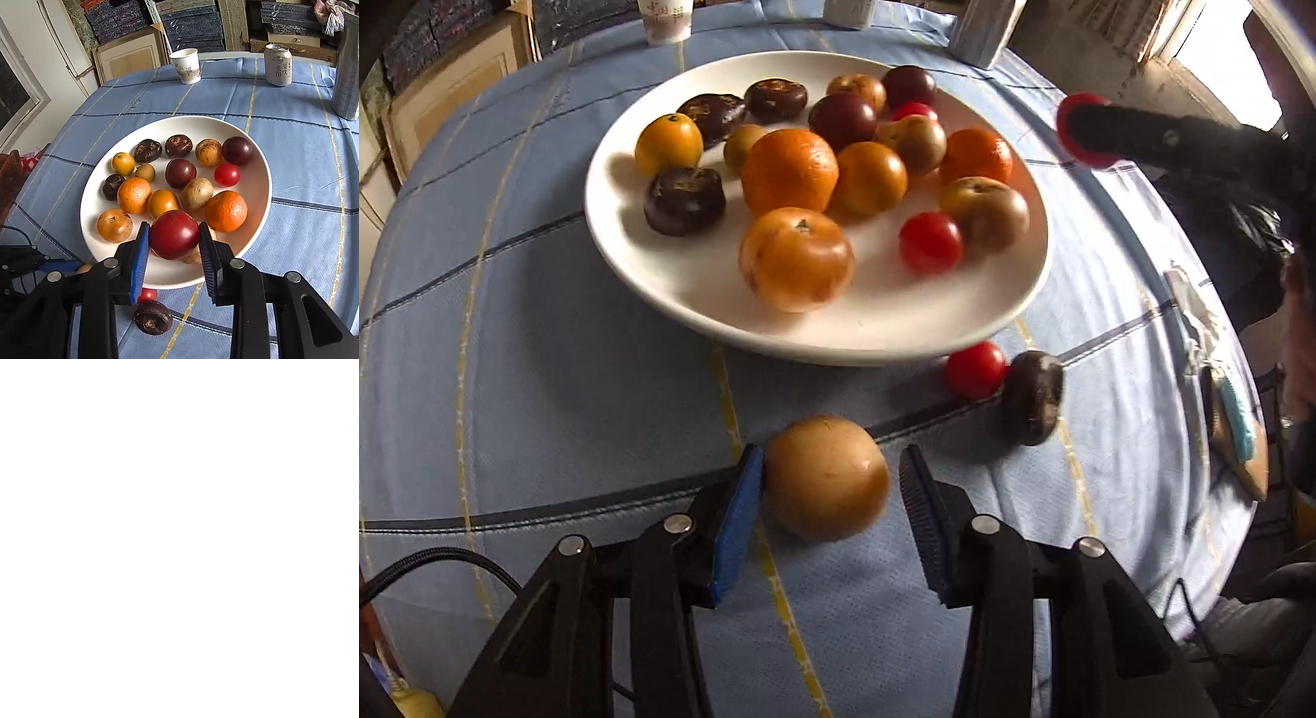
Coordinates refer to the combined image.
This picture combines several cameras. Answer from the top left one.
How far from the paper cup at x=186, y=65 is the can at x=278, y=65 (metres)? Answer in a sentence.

As the crow flies, the can at x=278, y=65 to the paper cup at x=186, y=65 is 0.216 m.

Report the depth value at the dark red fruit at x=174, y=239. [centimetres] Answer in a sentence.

In this image, the depth of the dark red fruit at x=174, y=239 is roughly 10.5 cm.

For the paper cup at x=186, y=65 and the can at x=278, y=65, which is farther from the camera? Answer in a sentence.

Comparing the paper cup at x=186, y=65 with the can at x=278, y=65, the object at greater depth is the paper cup.

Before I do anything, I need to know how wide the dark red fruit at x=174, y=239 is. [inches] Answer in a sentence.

Side to side, the width of the dark red fruit at x=174, y=239 is about 1.1 in.

